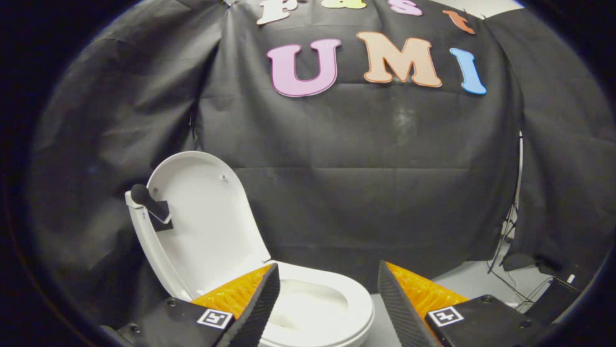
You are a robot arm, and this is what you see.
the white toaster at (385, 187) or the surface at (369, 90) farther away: not visible
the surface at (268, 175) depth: 79.5 cm
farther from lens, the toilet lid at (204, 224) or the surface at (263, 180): the surface at (263, 180)
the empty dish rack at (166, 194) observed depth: no empty dish rack in this image
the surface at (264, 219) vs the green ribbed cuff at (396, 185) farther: not in frame
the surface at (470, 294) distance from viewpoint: 51.7 cm
